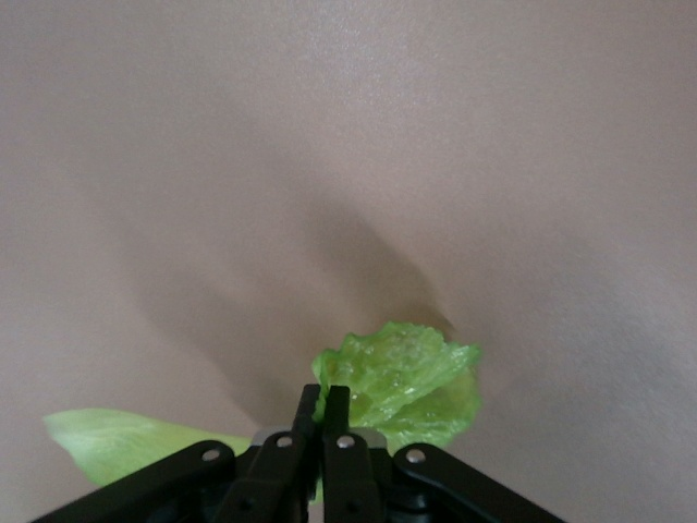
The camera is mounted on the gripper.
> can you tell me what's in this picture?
a black gripper at the bottom edge is holding what looks like a green lettuce leaf over a plain beige-pink surface with soft shadows on it.
> From the camera, how far is the leaf @ (401, 380), in meters? A rough figure will do. Return JSON.
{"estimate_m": 0.17}
> Along the viewing direction, how far away is the spot at pixel (313, 123), in meters? A rough figure will do. Return JSON.
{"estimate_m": 0.20}
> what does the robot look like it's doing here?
it seems to be picking up or holding a piece of leafy green with its gripper.
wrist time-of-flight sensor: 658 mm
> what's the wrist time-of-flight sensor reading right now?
658 mm
> Which lies at a shorter distance from the camera: the spot at pixel (303, 286) or the spot at pixel (40, 440)? Return JSON.
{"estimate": "spot at pixel (303, 286)"}
